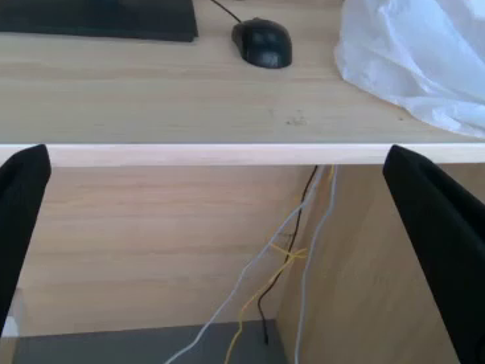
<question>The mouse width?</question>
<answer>6 centimeters, roughly.</answer>
